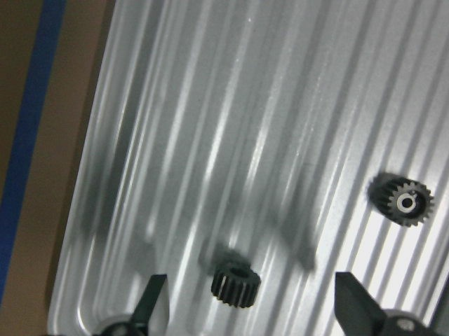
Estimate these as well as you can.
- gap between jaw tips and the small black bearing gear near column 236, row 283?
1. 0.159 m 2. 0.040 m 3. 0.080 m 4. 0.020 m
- 4
